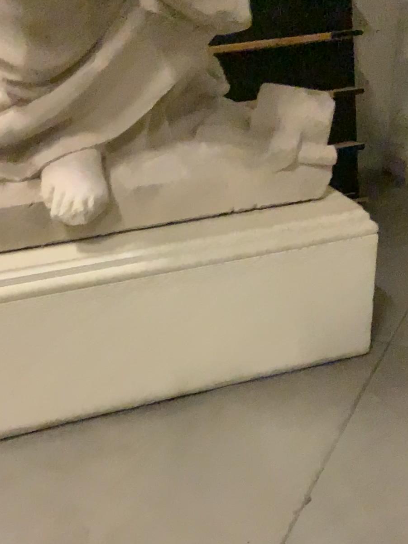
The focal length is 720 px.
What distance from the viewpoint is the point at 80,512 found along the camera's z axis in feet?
5.75

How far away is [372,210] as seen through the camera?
354 cm

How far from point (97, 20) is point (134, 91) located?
24 centimetres

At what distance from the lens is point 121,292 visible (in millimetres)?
1980

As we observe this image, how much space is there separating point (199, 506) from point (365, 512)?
40 centimetres

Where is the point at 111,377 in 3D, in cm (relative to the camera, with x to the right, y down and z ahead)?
(-27, 30, 207)

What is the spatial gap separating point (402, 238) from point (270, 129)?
1.28m

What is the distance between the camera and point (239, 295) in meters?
2.11

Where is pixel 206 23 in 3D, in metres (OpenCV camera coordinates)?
(0.00, -0.57, 1.68)

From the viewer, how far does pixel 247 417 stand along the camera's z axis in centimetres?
207

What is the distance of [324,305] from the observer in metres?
2.21

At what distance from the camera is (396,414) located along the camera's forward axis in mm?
2042

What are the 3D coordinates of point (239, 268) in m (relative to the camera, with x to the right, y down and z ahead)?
(0.10, -0.01, 2.07)

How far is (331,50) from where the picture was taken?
11.2ft

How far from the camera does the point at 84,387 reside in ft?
6.75

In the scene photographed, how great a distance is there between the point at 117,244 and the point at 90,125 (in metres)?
0.33

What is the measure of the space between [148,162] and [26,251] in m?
0.42
